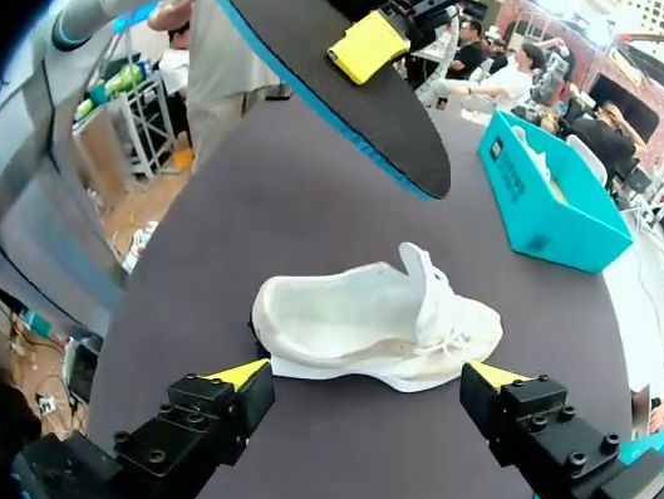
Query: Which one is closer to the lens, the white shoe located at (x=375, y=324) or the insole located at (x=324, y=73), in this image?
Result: The insole.
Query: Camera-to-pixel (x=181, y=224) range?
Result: 407 millimetres.
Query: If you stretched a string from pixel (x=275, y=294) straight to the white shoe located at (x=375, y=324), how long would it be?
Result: 104 millimetres.
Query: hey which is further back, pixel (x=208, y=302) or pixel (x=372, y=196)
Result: Pixel (x=372, y=196).
